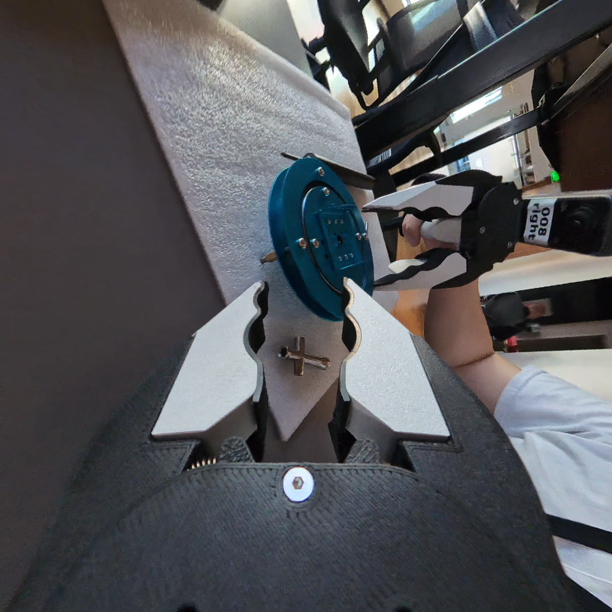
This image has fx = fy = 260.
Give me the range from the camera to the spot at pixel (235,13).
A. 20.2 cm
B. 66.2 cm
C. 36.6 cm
A.
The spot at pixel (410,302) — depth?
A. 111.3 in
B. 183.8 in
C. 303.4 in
A.
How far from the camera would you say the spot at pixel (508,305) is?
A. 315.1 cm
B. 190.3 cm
A.
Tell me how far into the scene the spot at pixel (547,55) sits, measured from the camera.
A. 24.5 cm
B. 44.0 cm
B.
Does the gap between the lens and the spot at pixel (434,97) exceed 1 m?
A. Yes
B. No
B.
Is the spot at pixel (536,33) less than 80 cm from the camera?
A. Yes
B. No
A.
